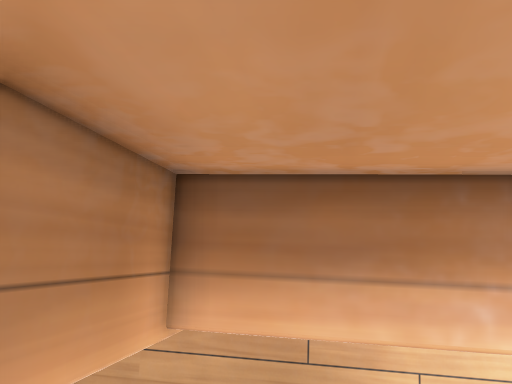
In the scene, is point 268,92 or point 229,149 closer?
point 268,92

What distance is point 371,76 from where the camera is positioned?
16.5 cm

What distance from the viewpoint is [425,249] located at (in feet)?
1.113

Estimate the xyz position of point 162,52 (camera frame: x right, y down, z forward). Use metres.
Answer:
(-0.034, -0.051, 0.151)

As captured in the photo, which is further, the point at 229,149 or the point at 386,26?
the point at 229,149

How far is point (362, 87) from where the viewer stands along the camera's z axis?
6.91 inches

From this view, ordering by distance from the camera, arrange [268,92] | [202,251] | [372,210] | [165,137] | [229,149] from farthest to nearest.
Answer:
[202,251]
[372,210]
[229,149]
[165,137]
[268,92]

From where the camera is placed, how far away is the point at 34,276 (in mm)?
208

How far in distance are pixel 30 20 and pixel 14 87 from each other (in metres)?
0.070

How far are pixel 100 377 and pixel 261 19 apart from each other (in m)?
2.109

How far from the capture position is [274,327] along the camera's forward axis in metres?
0.352

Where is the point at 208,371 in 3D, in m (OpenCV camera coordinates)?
(-0.208, 0.787, 1.805)

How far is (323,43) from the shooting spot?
0.141 m

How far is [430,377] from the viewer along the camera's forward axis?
163.8cm

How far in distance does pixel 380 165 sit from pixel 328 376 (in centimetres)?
160.9

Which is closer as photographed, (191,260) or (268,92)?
(268,92)

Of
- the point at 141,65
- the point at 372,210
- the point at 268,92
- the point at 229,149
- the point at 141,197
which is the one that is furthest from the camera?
the point at 372,210

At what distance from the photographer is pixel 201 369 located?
1812 millimetres

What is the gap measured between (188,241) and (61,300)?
0.517ft

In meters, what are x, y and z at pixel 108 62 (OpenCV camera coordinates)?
(-0.058, -0.051, 0.161)

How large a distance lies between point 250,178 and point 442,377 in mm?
1638

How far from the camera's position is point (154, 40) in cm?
14.3

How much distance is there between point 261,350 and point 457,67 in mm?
1780
